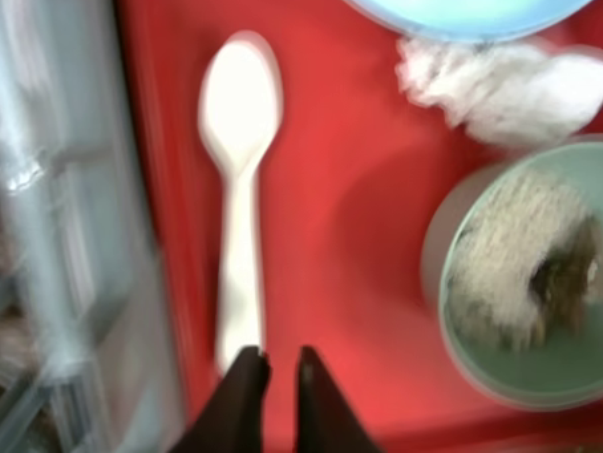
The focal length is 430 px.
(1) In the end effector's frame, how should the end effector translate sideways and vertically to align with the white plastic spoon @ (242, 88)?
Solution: 0.017 m to the left, 0.040 m up
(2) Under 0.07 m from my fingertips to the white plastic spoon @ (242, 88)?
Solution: no
